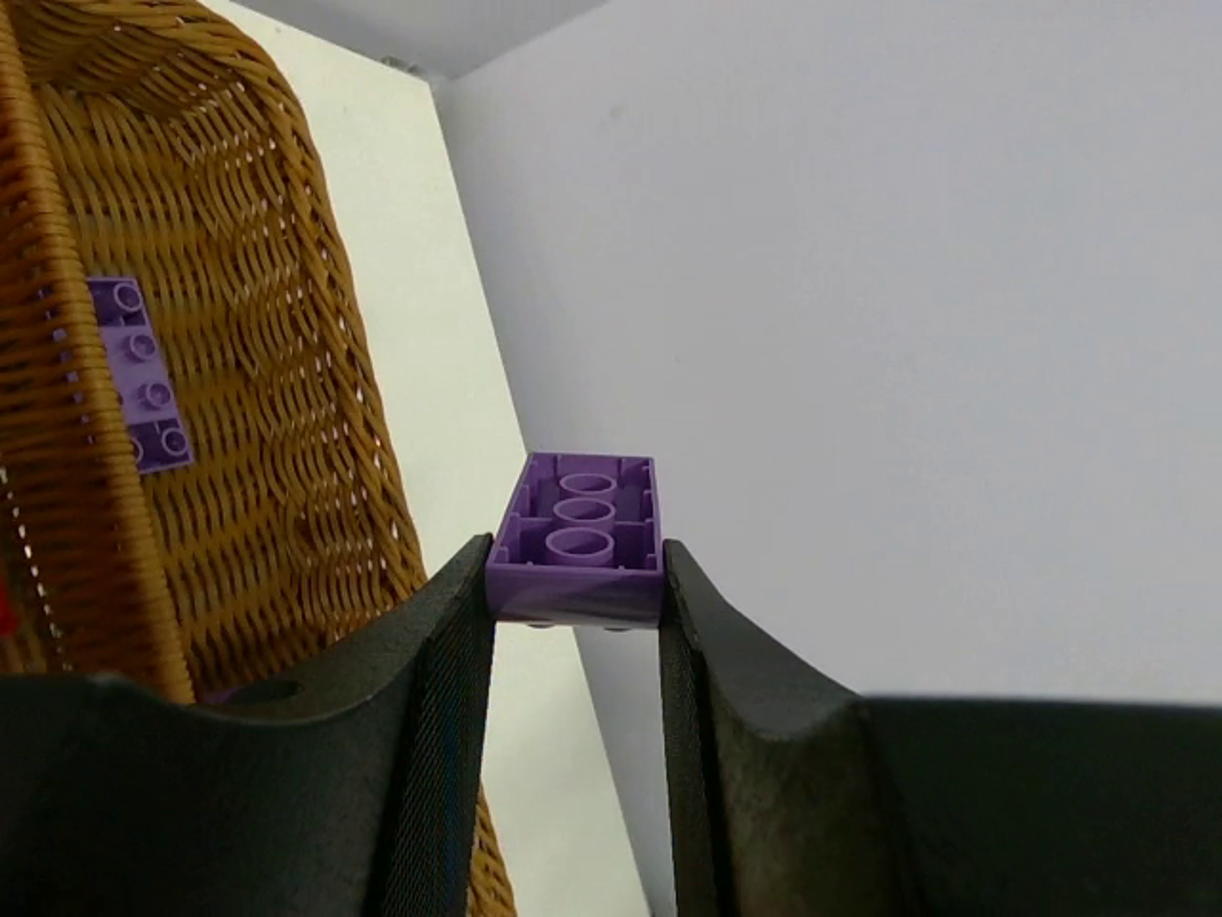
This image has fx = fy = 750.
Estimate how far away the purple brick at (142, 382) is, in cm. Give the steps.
True size ≈ 6.2 cm
Endpoints: (112, 277), (167, 468)
Size in the image = √((167 − 112)² + (468 − 277)²) = 199 px
Distance from the camera = focal length × true size ÷ size in the image = 750 × 6.2 ÷ 199 = 23.4 cm
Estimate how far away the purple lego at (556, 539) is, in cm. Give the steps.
True size ≈ 3.1 cm
Endpoints: (496, 537), (658, 543)
Size in the image = √((658 − 496)² + (543 − 537)²) = 162 px
Distance from the camera = focal length × true size ÷ size in the image = 750 × 3.1 ÷ 162 = 14.4 cm
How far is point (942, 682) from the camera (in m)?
0.45
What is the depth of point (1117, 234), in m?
0.37
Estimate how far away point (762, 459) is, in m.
0.46
